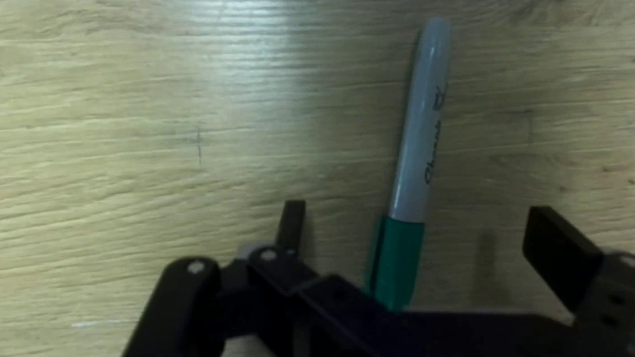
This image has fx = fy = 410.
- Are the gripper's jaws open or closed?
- They are open
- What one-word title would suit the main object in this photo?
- Marker
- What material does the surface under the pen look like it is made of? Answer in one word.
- Wood
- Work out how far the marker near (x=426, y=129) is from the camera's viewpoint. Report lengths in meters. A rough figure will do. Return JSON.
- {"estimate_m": 0.18}
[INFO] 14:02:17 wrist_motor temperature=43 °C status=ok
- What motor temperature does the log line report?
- 43 °C
